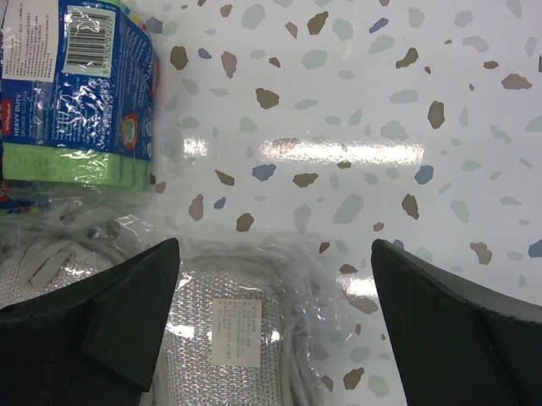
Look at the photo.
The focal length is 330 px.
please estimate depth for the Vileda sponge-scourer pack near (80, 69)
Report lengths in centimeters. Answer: 19.9cm
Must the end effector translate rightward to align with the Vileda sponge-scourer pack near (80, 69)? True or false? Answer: false
